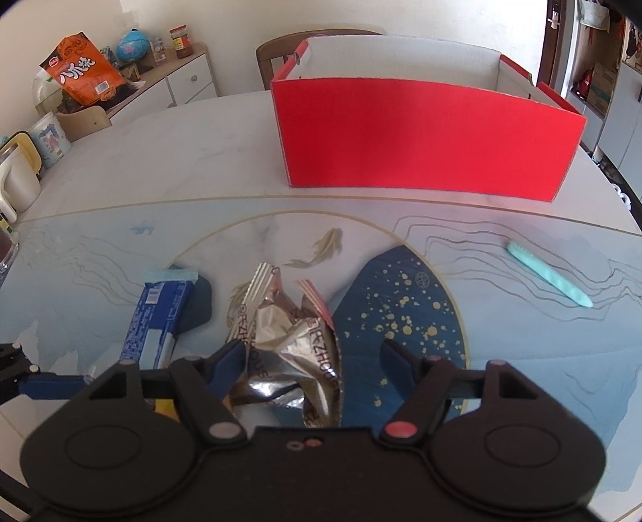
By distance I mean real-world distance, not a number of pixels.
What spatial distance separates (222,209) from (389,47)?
30.5 cm

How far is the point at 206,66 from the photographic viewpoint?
0.898 metres

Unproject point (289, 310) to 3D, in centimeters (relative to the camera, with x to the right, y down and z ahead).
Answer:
(-1.1, 1.7, 14.4)

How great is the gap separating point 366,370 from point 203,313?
4.77 inches

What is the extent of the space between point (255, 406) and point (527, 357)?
181 millimetres

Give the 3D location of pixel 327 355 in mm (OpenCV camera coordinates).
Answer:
(6, 35, 128)

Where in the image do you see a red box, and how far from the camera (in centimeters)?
(425,136), 21.1 centimeters

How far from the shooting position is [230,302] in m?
0.211

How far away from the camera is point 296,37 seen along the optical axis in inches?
29.98

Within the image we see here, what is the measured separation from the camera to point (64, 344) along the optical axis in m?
0.201

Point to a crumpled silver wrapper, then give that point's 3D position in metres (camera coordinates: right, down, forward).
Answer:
(289, 341), at (-0.011, 0.030, 0.130)

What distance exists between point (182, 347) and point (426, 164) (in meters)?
0.244

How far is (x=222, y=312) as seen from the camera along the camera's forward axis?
20.7 cm

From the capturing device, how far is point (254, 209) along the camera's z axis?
26.6 cm

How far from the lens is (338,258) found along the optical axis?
0.734 feet

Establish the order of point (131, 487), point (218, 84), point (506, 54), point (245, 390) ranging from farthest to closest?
point (218, 84)
point (506, 54)
point (245, 390)
point (131, 487)

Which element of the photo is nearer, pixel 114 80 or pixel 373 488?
pixel 373 488

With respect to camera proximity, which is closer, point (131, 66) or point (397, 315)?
point (397, 315)

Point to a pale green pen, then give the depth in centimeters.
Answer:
(549,273), 18.6 centimeters

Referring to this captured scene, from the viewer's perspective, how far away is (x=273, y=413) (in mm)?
161
